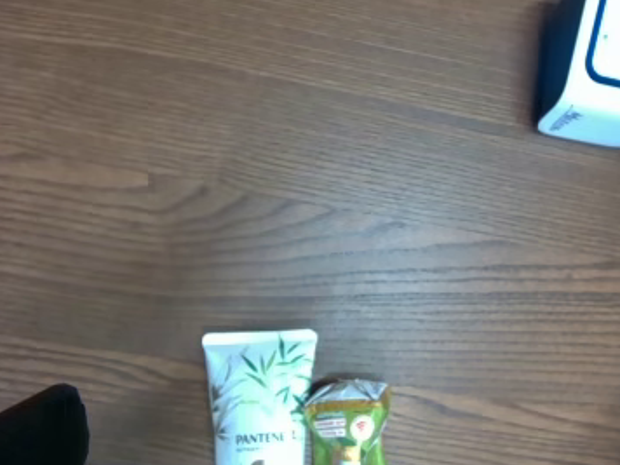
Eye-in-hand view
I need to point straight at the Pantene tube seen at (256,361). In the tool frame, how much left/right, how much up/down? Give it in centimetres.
7.8cm to the left, then 18.0cm down
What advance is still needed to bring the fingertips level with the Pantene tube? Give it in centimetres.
Approx. 22.7cm
